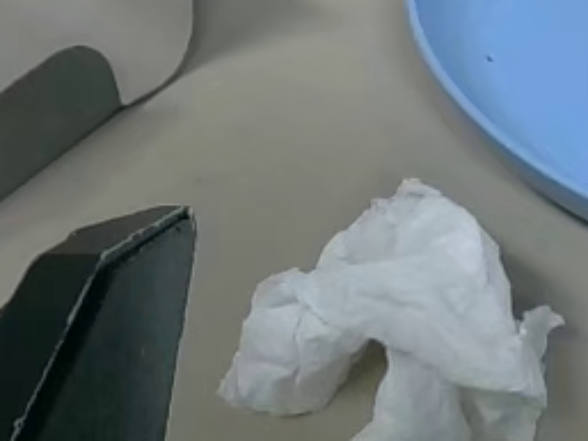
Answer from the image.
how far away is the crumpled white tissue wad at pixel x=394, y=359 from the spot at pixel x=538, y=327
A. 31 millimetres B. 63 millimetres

A

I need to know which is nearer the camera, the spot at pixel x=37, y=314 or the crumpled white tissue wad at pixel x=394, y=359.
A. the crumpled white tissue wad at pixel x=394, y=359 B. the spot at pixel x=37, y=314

B

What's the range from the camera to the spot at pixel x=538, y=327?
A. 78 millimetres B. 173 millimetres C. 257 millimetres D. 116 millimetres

B

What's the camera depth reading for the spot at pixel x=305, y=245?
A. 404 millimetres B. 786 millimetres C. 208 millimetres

C

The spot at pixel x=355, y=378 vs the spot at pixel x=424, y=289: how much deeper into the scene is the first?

26 millimetres

